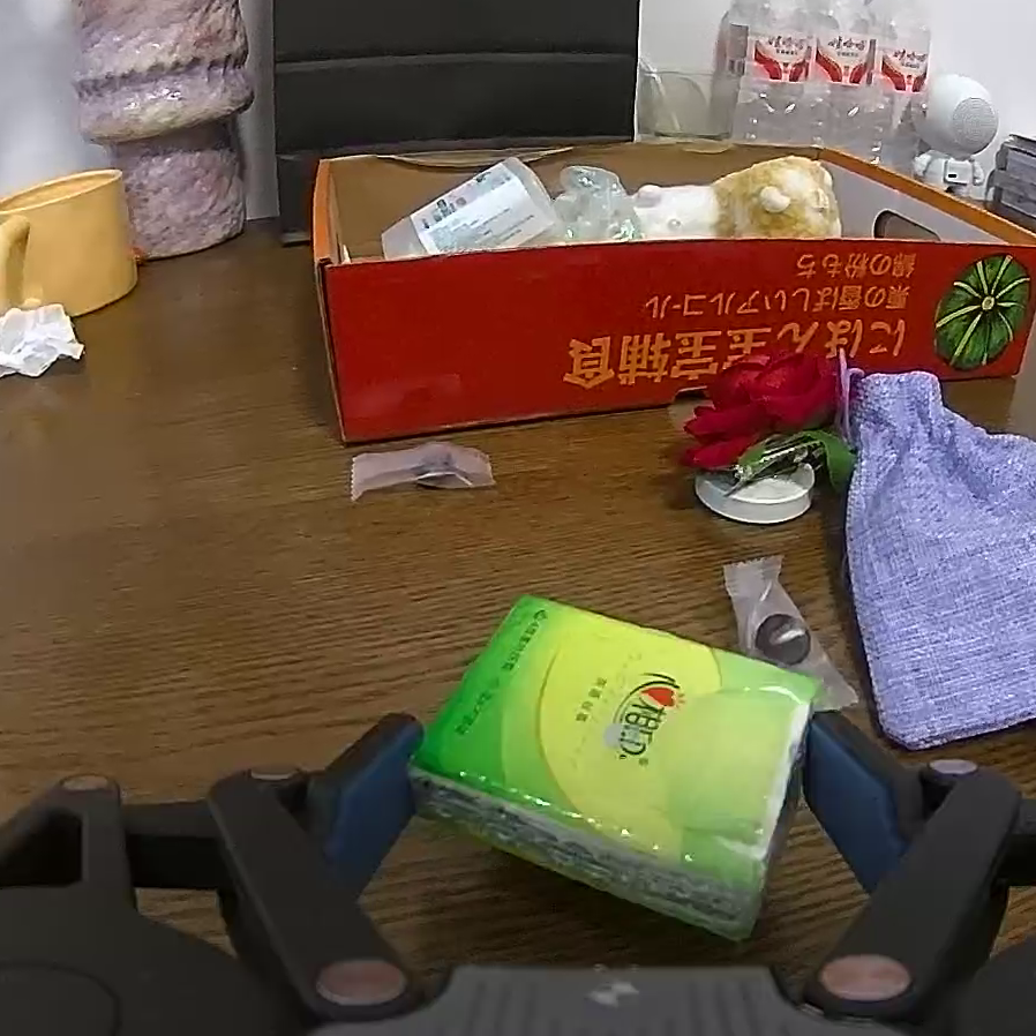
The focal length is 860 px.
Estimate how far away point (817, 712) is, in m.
0.15
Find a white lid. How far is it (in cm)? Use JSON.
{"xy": [778, 497], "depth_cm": 27.9}
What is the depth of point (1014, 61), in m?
0.74
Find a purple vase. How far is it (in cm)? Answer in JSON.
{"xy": [162, 44], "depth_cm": 44.4}
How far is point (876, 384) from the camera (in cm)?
28.6
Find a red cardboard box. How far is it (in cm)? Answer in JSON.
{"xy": [931, 284], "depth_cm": 35.4}
